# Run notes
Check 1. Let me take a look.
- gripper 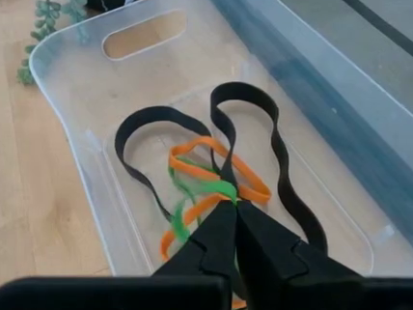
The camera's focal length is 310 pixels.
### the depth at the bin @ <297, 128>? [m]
0.214 meters

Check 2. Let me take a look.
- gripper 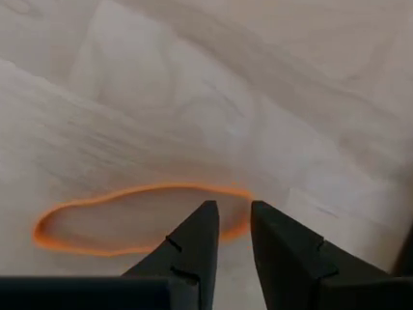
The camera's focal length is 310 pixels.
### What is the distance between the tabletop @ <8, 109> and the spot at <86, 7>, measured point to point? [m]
0.042 meters

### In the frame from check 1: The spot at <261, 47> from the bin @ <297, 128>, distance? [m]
0.079 meters

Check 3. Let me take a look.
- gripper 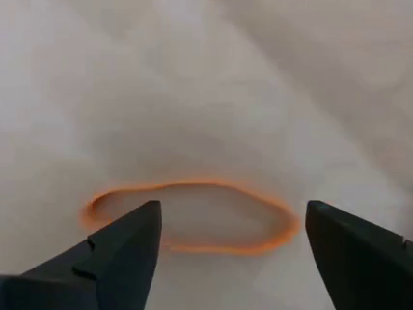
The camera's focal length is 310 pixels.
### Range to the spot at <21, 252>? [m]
0.105 meters

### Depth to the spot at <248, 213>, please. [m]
0.117 meters

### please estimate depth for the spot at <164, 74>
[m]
0.112 meters

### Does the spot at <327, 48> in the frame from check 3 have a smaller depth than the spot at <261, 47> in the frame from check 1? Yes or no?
Yes

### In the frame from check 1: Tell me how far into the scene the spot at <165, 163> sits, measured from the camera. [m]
0.212 meters

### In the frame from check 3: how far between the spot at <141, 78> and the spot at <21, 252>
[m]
0.073 meters

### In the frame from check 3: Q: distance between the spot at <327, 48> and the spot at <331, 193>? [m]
0.056 meters

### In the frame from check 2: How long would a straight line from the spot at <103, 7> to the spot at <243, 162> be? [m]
0.072 meters

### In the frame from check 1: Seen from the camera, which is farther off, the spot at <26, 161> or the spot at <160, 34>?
The spot at <160, 34>

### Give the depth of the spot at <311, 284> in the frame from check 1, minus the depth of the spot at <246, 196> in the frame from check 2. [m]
-0.069 meters

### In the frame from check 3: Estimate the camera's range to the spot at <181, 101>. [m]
0.113 meters

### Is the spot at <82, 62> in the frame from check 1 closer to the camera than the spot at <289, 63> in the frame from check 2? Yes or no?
No

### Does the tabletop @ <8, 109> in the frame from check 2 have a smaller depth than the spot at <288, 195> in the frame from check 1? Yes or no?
Yes

